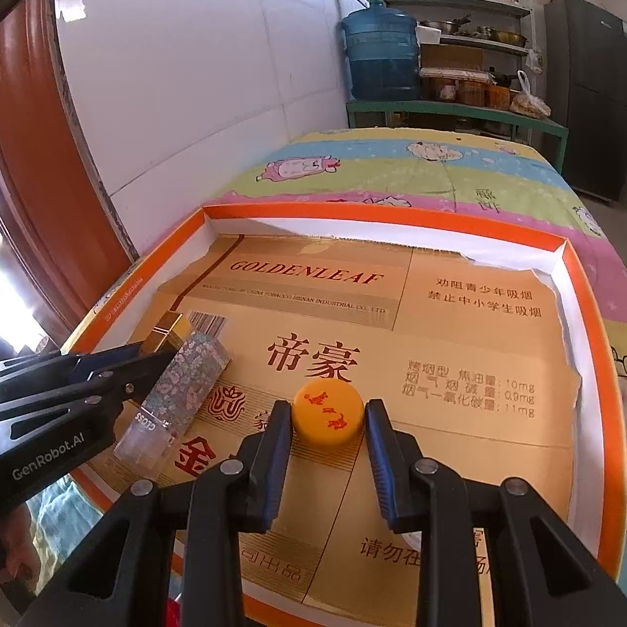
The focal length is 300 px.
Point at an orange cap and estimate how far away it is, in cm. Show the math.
Location: (328, 413)
Edge pixels: (326, 377), (330, 447)
Size in pixels = sqrt((330 - 326)^2 + (447 - 377)^2) = 70 px
Actual size: about 2.9 cm
Distance from the camera = focal length * actual size / size in pixels = 300 * 2.9 / 70 = 12.4 cm
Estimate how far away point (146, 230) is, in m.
0.290
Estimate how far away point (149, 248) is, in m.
0.294
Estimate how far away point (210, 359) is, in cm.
14.1
